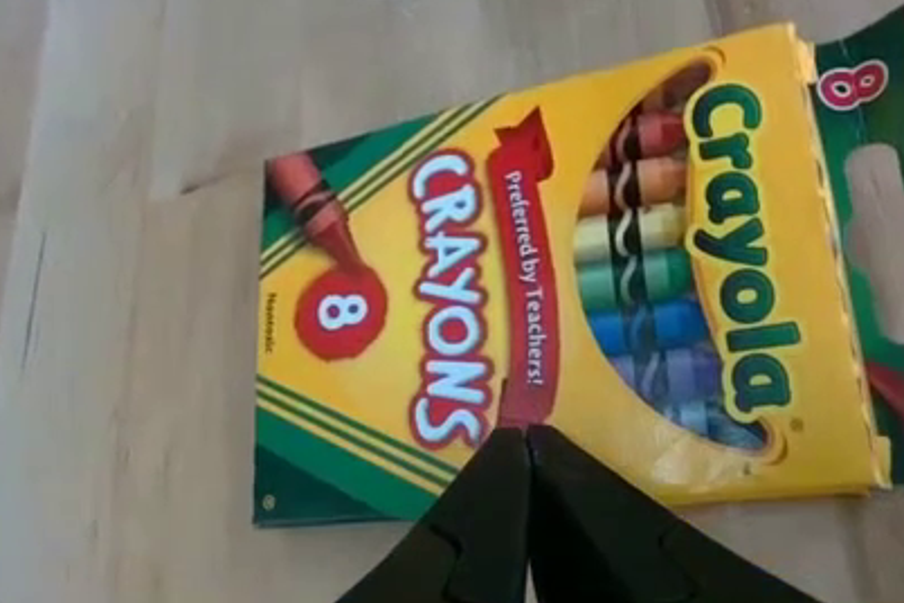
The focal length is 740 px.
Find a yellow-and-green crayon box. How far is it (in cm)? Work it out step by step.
Position in the image: (552, 259)
Opposite edges: (259, 295), (840, 257)
Size in pixels = √((840 - 259)² + (295 - 257)²) = 582 px
Real size ≈ 8.8 cm
Depth = focal length · real size / size in pixels = 740 · 8.8 / 582 = 11.2 cm
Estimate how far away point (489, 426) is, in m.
0.104
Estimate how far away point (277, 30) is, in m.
0.155
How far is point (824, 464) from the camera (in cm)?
8.9
